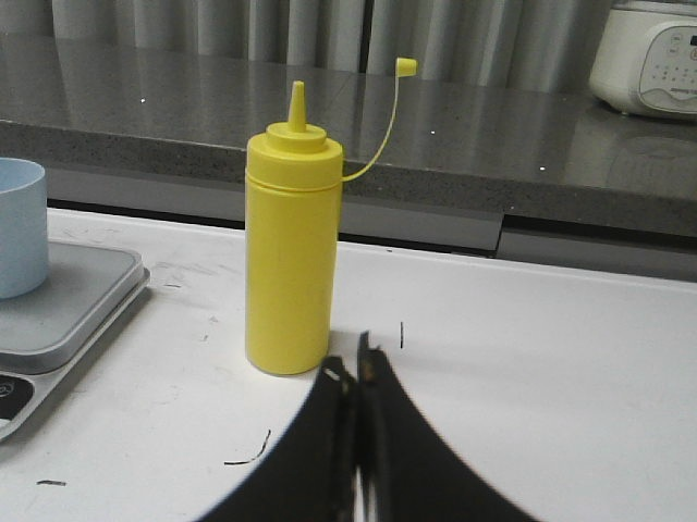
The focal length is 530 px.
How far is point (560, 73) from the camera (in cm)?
110.6
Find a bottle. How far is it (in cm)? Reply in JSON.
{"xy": [294, 179], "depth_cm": 31.4}
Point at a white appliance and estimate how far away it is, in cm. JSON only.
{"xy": [645, 67], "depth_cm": 85.1}
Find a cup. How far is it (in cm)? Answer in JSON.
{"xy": [15, 176], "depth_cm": 39.2}
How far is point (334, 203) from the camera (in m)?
0.33
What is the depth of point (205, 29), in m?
1.11
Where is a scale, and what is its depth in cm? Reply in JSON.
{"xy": [51, 325], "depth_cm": 35.9}
